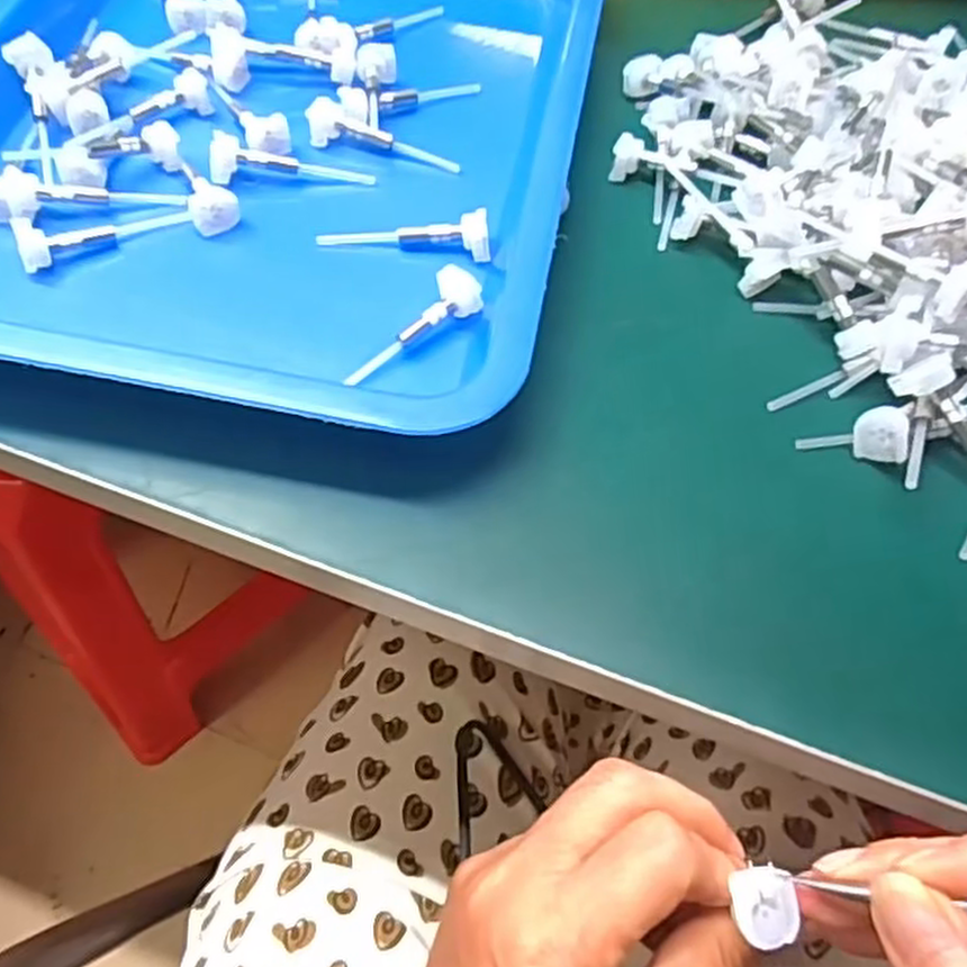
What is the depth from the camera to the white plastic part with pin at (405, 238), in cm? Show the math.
Opposite edges: (317, 244), (488, 222)
Physical size across the line of sight ≈ 6.8 cm
Size in pixels = √((488 − 317)² + (244 − 222)²) = 172 px
Focal length ≈ 840 px
Depth = focal length × physical size ÷ size in pixels = 840 × 6.8 ÷ 172 = 33.2 cm
